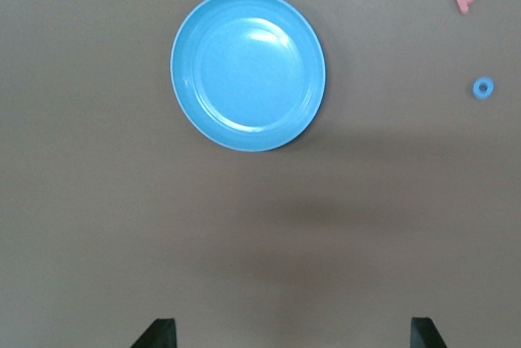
**Question:** 800 mm forward along the gripper axis — would that still leave it short of the blue plate at pixel (248, 70)? Answer yes or no.
**Answer:** no

**Question:** State whether the blue plate at pixel (248, 70) appears left or right of the gripper. Reply in plain English.
**Answer:** Looks like left.

